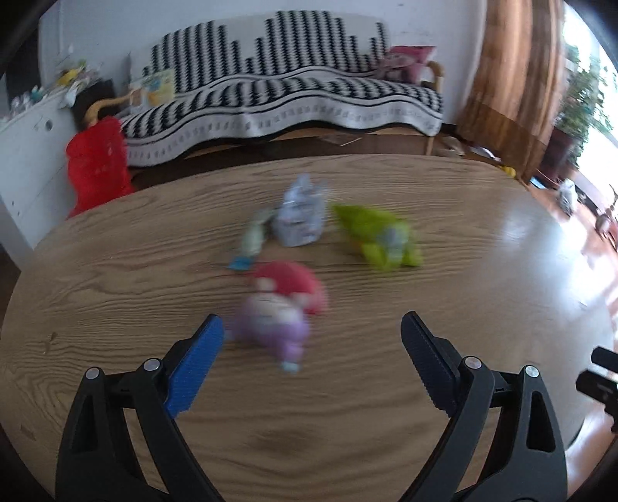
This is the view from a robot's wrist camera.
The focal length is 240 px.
Of point [437, 259] and point [435, 301], the camera is farther from point [437, 259].
The estimated depth of point [452, 117] from the camera is 1655 millimeters.
Measured from the camera, point [436, 178] is 353 millimeters away.
In camera coordinates, point [420, 380] has a depth of 156 millimeters.
Comparing how far point [245, 122] and point [310, 403] are from the camera, the nearer is point [310, 403].
